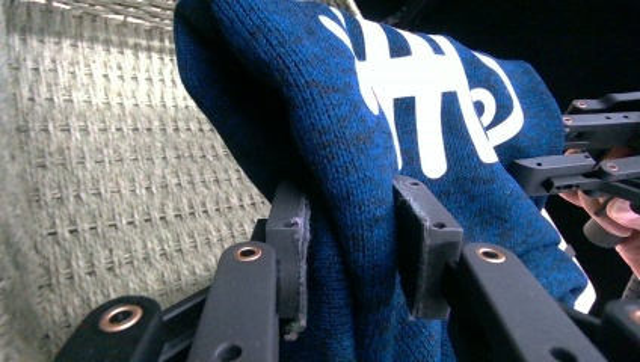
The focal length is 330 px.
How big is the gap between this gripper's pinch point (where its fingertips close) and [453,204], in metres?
0.06

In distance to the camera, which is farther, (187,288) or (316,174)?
(187,288)

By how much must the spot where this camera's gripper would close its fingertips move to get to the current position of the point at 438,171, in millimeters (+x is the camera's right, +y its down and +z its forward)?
(41, -12, 25)

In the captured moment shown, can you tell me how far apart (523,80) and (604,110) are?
7.0 centimetres

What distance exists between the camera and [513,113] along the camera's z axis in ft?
0.57

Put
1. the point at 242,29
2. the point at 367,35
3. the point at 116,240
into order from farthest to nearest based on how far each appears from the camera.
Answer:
1. the point at 116,240
2. the point at 367,35
3. the point at 242,29

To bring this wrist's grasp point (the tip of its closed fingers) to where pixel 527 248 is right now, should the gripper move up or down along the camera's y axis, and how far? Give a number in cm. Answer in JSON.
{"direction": "down", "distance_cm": 2.6}

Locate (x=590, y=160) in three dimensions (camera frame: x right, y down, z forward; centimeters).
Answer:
(14.2, -1.1, 17.0)

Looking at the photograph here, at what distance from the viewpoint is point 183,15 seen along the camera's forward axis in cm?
8.5

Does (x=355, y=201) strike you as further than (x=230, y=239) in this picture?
No

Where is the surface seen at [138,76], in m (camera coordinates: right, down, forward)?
(-0.157, -0.091, 0.281)

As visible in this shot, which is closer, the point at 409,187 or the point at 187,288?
the point at 409,187

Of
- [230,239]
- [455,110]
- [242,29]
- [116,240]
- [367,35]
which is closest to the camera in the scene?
[242,29]

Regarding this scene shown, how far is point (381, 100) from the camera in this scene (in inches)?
5.08

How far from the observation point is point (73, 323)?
7.40 inches

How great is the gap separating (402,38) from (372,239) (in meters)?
0.10

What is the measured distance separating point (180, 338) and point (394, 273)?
5.3 cm

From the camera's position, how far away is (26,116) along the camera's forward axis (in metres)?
0.22

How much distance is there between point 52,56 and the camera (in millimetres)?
248

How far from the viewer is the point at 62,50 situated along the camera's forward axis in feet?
0.83

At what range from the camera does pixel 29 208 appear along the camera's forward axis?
20.0 cm

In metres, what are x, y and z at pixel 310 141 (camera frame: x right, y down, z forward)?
(-0.002, -0.010, 0.080)

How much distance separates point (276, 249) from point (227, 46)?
0.183 feet

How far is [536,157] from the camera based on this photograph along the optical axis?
0.18m

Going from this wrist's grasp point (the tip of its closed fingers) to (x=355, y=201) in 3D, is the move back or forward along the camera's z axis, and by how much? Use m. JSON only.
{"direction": "back", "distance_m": 0.031}

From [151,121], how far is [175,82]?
2.04 inches

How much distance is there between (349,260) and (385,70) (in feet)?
0.27
